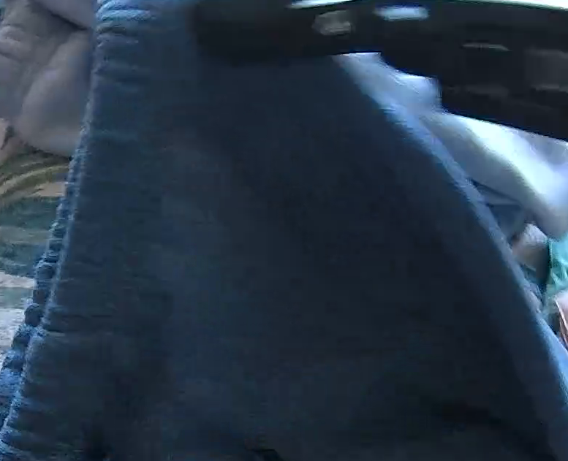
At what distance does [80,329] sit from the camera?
0.384ft

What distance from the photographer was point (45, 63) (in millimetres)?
197

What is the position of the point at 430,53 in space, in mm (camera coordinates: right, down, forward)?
(25, -30, 88)

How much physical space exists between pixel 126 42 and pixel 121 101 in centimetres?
1.3

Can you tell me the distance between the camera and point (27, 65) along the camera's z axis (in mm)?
195

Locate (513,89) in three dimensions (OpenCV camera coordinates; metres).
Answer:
(0.037, -0.024, 0.081)

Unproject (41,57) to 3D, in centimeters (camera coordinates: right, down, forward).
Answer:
(-9.2, -7.3, 19.7)

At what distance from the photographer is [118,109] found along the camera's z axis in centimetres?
11.0

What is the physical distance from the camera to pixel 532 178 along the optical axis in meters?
0.29

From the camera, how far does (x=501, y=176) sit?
0.894ft

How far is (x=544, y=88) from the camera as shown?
0.08m

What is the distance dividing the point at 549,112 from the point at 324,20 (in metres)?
0.04

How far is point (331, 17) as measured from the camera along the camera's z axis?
3.77 inches

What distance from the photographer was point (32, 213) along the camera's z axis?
198 mm
